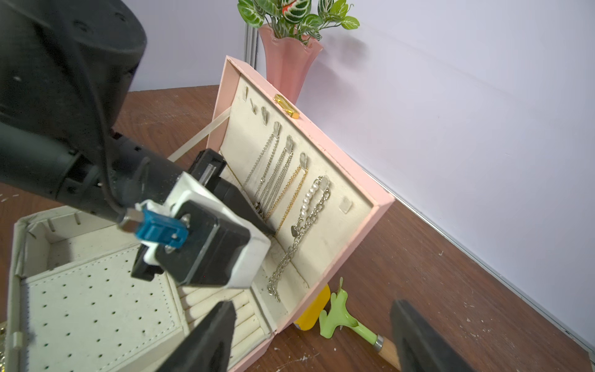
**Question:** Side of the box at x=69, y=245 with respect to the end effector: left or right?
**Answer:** For the box at x=69, y=245, it's left.

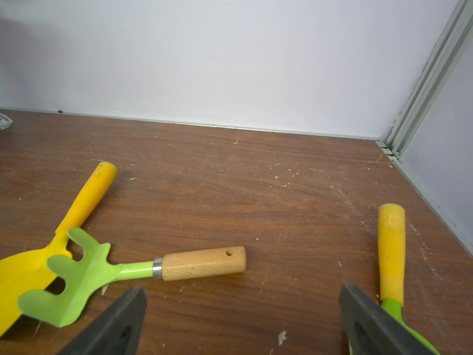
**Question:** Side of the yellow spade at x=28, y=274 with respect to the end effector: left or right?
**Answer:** For the yellow spade at x=28, y=274, it's left.

